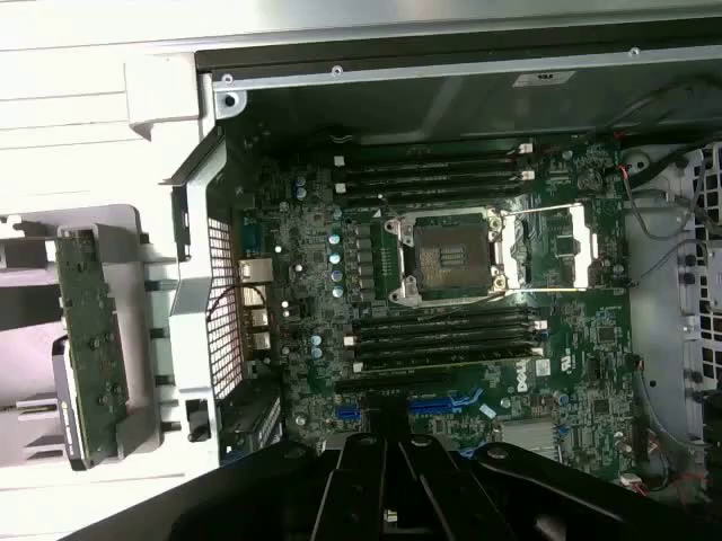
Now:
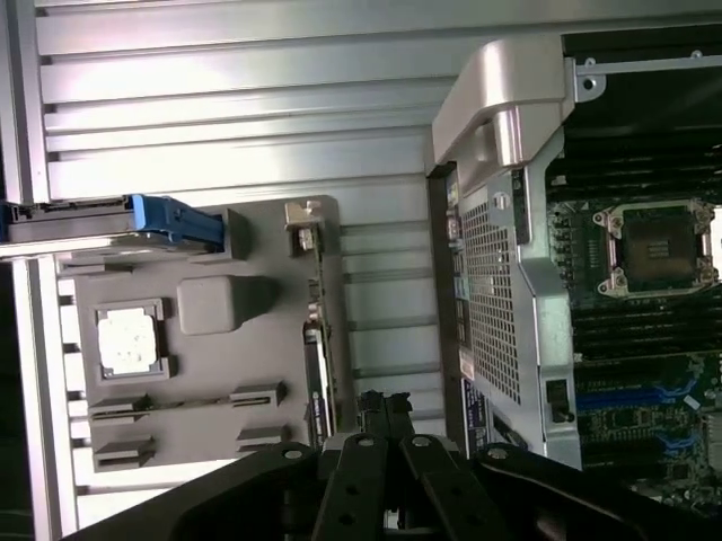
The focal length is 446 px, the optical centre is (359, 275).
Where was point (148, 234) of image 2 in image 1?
out of view
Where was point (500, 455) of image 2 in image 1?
on the gripper
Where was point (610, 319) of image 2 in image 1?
[403, 328]
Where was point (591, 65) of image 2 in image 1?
[229, 82]
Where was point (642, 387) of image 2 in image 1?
[437, 396]
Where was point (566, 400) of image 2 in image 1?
[207, 420]
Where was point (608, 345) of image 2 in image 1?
[400, 354]
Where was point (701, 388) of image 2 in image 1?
[494, 397]
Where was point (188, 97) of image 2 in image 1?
out of view
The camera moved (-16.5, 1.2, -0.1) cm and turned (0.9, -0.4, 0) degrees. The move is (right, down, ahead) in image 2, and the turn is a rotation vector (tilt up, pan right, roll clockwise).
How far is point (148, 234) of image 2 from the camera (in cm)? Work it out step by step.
In image 1: out of view, so can't triangulate
Depth ≈ 22.4 cm
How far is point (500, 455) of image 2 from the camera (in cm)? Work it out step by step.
In image 1: it moves with the camera, so can't triangulate
Depth ≈ 10.4 cm
